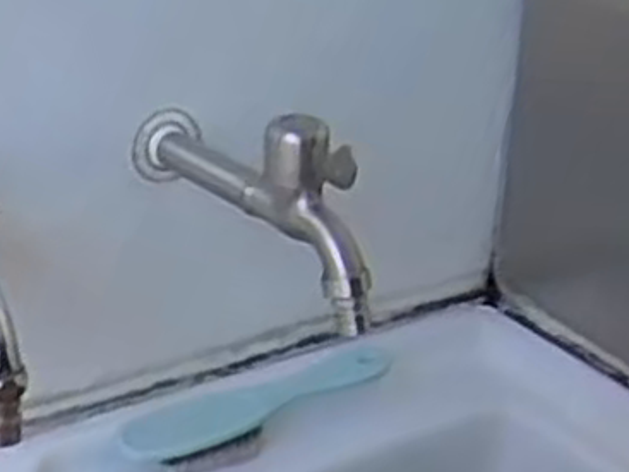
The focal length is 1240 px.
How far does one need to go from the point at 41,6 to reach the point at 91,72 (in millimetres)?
78

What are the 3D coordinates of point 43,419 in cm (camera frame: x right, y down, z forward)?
(-14.7, 9.9, 67.3)

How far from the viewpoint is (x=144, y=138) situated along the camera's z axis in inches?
26.13

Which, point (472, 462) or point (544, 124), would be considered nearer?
point (472, 462)

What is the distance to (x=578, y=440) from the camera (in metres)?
0.743

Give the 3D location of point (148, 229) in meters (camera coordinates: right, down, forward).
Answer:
(-0.093, -0.004, 0.694)

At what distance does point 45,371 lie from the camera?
680 millimetres

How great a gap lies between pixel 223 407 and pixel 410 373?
0.125 m

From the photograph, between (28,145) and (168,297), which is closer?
(168,297)

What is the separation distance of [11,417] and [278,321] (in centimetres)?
28.2

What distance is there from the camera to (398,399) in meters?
0.745

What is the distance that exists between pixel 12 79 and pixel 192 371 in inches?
8.68

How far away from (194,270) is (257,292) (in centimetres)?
4.3

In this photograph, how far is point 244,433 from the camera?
69.6 cm

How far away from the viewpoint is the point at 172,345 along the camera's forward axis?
72.0 centimetres

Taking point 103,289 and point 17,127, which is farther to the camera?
point 17,127

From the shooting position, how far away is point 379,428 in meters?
0.732

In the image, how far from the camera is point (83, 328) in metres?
0.691

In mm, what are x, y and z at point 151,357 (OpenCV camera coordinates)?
(-93, 70, 711)

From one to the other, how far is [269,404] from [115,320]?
0.100 m

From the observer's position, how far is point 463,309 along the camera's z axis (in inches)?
32.26
